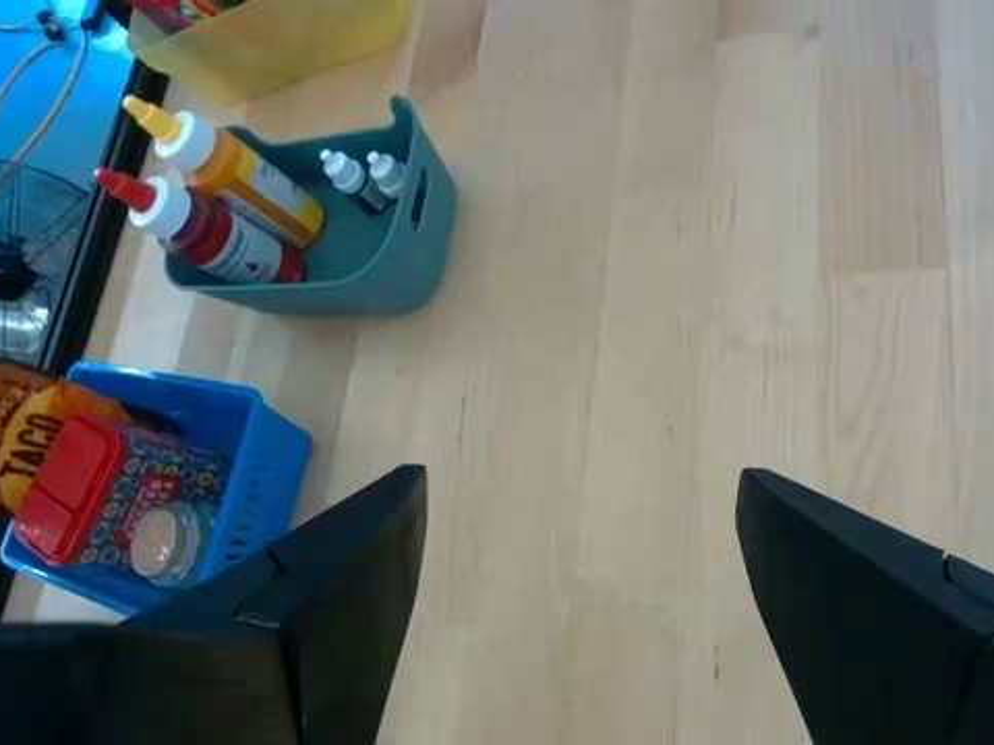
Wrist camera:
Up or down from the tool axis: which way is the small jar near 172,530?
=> down
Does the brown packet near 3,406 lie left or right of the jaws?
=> left
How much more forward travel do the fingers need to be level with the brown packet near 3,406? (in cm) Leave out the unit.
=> 19.6
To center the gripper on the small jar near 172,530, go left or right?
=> left
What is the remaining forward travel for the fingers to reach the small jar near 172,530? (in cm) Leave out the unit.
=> 16.4
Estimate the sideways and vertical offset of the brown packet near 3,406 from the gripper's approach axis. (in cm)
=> 25.7 left and 6.5 down
